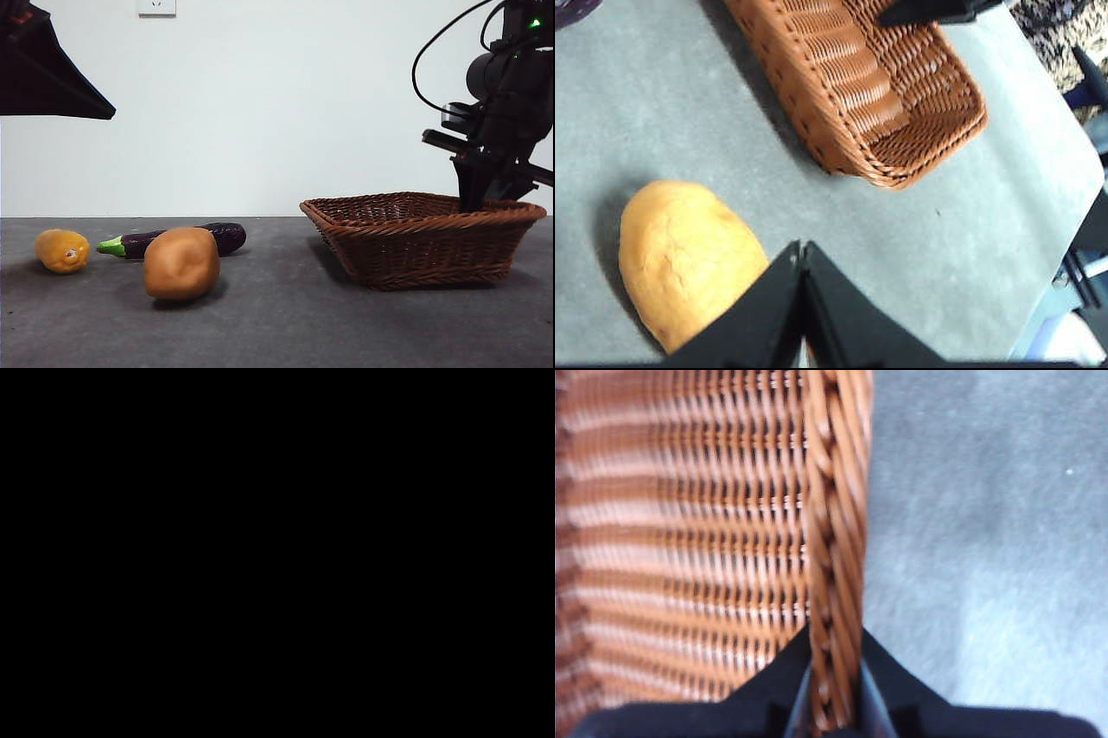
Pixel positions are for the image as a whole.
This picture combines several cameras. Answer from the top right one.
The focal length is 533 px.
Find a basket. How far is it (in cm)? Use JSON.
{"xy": [828, 23], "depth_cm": 46.6}
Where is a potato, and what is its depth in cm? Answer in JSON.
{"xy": [688, 258], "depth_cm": 22.8}
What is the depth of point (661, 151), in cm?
31.0
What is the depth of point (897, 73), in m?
0.469
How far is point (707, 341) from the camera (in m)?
0.084
